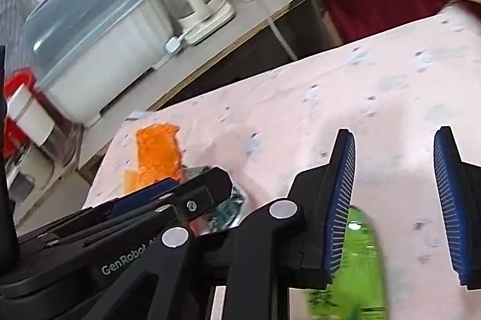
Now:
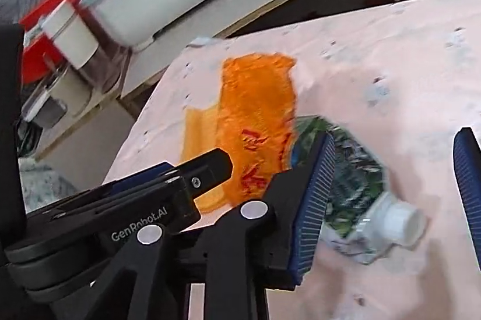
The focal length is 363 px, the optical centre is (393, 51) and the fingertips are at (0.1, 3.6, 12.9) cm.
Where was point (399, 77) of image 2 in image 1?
[268, 130]
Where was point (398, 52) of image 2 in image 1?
[269, 111]
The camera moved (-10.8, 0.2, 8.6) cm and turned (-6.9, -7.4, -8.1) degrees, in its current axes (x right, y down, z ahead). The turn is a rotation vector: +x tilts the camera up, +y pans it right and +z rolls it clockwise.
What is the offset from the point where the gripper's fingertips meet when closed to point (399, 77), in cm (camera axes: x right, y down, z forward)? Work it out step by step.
Match in image 1: (268, 130)
Lens distortion: too large to triangulate
Depth ≈ 34.1 cm
Right of the camera = (x - centre x) · depth / focal length = (399 - 393) · 34.1 / 363 = 0.6 cm
Down from the camera = (y - centre y) · depth / focal length = (77 - 51) · 34.1 / 363 = 2.4 cm
Offset = (right, down, depth) - fingertips = (0.6, 2.4, 34.1) - (0.1, 3.6, 12.9) = (0.5, -1.2, 21.2) cm
Is that point where the fingertips would close? no
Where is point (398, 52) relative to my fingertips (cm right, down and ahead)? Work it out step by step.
Match in image 1: (269, 111)
Lens distortion: too large to triangulate
Depth ≈ 36.7 cm
Right of the camera = (x - centre x) · depth / focal length = (398 - 393) · 36.7 / 363 = 0.5 cm
Down from the camera = (y - centre y) · depth / focal length = (52 - 51) · 36.7 / 363 = 0.1 cm
Offset = (right, down, depth) - fingertips = (0.5, 0.1, 36.7) - (0.1, 3.6, 12.9) = (0.4, -3.5, 23.8) cm
Is that point where the fingertips would close? no
